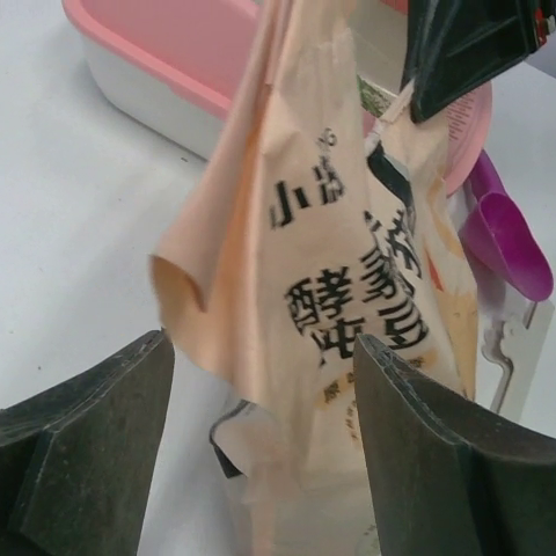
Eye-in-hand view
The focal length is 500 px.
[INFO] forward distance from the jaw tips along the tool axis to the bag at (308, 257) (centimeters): 2.2
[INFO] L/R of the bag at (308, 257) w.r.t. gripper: right
